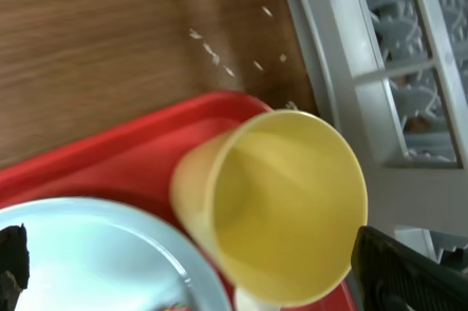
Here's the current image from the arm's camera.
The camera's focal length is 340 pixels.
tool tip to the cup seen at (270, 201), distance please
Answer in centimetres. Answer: About 11cm.
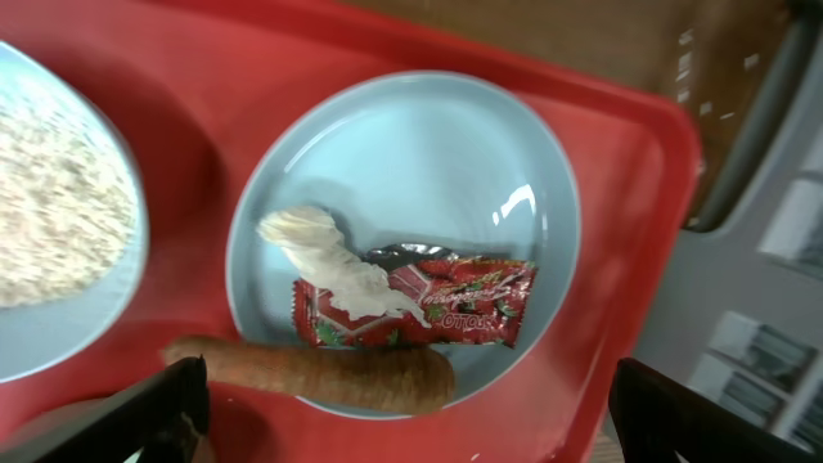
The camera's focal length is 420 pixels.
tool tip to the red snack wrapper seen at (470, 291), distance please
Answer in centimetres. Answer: About 15cm.
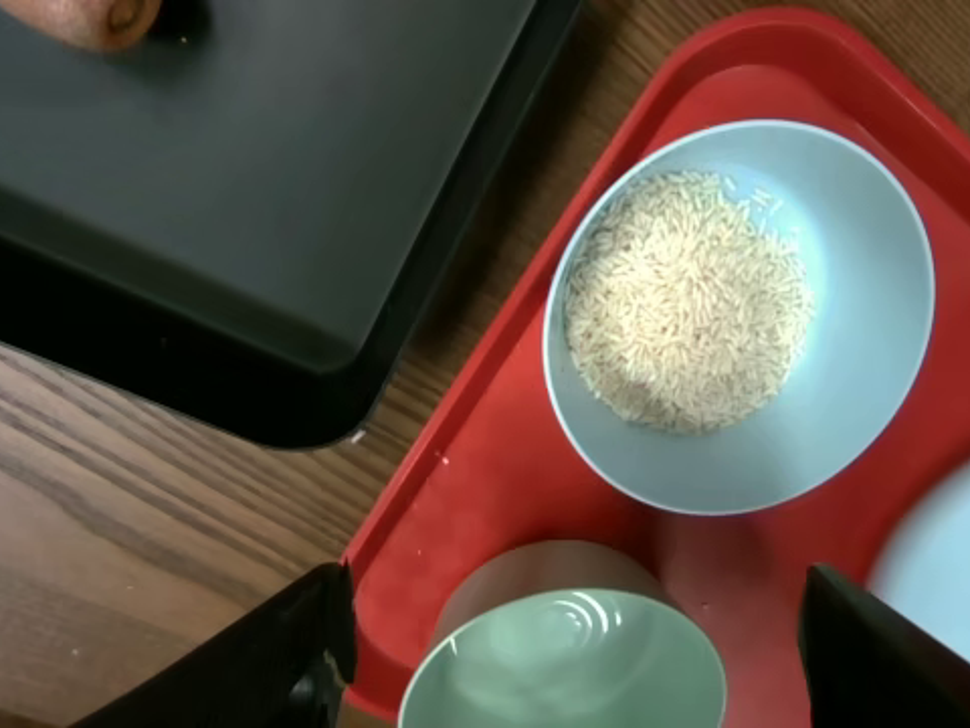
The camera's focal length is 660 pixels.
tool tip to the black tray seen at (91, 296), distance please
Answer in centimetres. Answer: About 19cm.
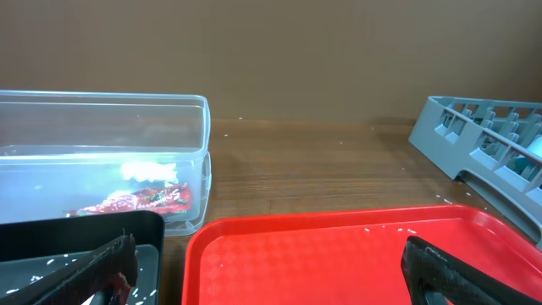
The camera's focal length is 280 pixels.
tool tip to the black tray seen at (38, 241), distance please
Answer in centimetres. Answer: About 29cm.
